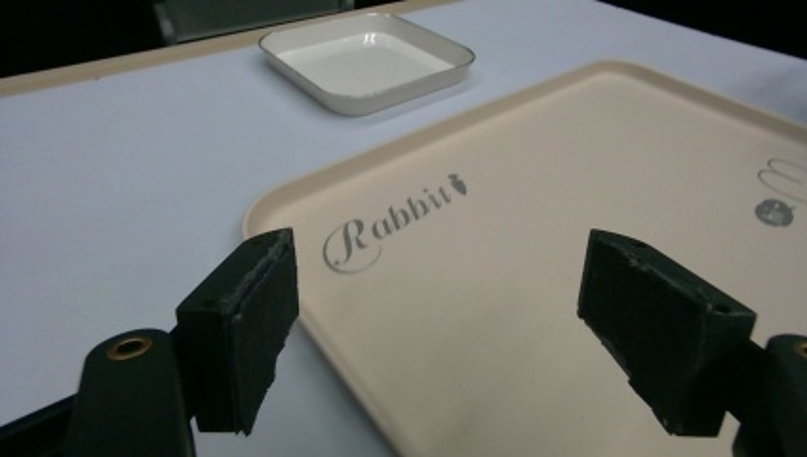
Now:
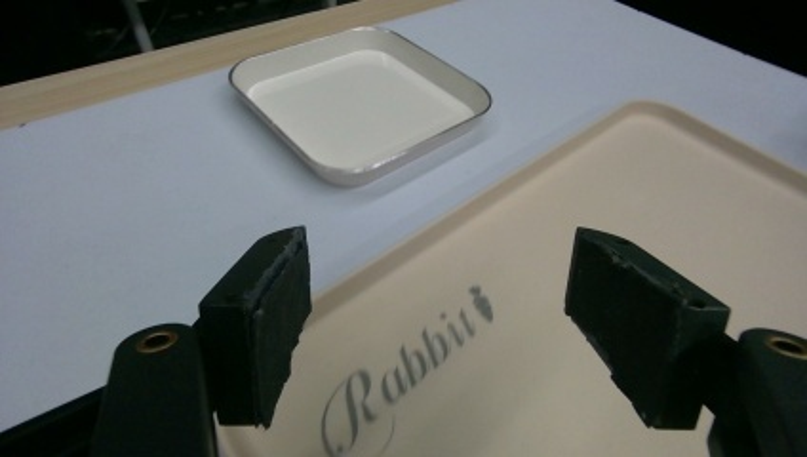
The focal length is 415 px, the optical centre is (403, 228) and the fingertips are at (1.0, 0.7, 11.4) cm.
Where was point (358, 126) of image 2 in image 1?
[363, 78]
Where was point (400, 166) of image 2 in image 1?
[396, 102]
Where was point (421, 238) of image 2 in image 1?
[409, 139]
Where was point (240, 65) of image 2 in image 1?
[269, 36]
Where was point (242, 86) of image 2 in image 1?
[270, 49]
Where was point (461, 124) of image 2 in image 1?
[449, 71]
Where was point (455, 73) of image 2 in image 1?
[446, 41]
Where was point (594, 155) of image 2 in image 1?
[566, 98]
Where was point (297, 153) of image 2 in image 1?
[311, 92]
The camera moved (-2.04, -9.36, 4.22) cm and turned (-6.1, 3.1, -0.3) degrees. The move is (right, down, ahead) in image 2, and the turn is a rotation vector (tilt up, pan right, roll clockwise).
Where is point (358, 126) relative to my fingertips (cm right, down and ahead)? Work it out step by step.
Match in image 1: (363, 78)
Lens distortion: small
Corrected for the turn = (363, 78) rotated by (6.1, -3.1, 0.3) degrees = (339, 24)
Shift in y = 24 - 126 = -102 px
Pixels from centre = 24 - 228 = -204 px
Depth = (focal length · move down - pixels from centre · move ahead) / shift = (415 · (-9.36) - (-204) · 4.22) / (-102) = (-3884.4 - (-860.88)) / (-102) = -3023.52 / (-102) = 29.6 cm
Right of the camera = (x - centre x) · depth / focal length = (358 - 403) · 29.6 / 415 = -3.2 cm
Down from the camera = (y - centre y) · depth / focal length = (126 - 228) · 29.6 / 415 = -7.3 cm
From the fingertips = (right, down, depth) - fingertips = (-3.2, -7.3, 29.6) - (1.0, 0.7, 11.4) = (-4.2, -8.0, 18.2) cm
Would the fingertips close on that exact spot? no
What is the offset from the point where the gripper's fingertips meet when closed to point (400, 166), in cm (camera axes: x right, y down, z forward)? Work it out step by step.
Match in image 1: (396, 102)
Lens distortion: small
Corrected for the turn = (396, 102) rotated by (6.1, -3.1, 0.3) degrees = (374, 51)
Shift in y = 51 - 166 = -115 px
Pixels from centre = 51 - 228 = -177 px
Depth = (focal length · move down - pixels from centre · move ahead) / shift = (415 · (-9.36) - (-177) · 4.22) / (-115) = (-3884.4 - (-746.94)) / (-115) = -3137.46 / (-115) = 27.3 cm
Right of the camera = (x - centre x) · depth / focal length = (400 - 403) · 27.3 / 415 = -0.2 cm
Down from the camera = (y - centre y) · depth / focal length = (166 - 228) · 27.3 / 415 = -4.1 cm
From the fingertips = (right, down, depth) - fingertips = (-0.2, -4.1, 27.3) - (1.0, 0.7, 11.4) = (-1.2, -4.8, 15.9) cm
Would the fingertips close on that exact spot? no
